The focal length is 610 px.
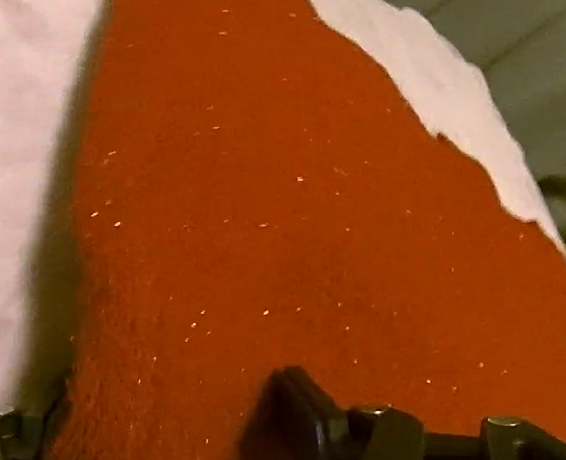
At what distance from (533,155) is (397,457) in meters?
1.215

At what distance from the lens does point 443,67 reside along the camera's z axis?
1.689ft

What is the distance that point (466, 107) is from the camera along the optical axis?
0.500m

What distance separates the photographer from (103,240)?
143 mm

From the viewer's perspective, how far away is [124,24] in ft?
0.614

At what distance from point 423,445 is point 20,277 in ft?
0.330

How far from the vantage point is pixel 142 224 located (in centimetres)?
15.3

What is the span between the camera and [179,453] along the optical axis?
12.0 cm

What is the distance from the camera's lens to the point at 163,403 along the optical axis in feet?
0.404

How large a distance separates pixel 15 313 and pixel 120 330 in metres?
0.029

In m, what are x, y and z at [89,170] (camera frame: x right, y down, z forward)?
(-0.051, -0.016, 0.156)

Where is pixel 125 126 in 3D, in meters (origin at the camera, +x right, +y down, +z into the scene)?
(-0.044, -0.030, 0.168)

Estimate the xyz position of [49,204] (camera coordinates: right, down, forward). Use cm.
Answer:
(-6.2, -0.7, 15.5)

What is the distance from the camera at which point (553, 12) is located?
112.4 cm

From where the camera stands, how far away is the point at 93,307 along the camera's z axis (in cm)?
12.9

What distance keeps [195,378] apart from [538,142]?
1.195 metres
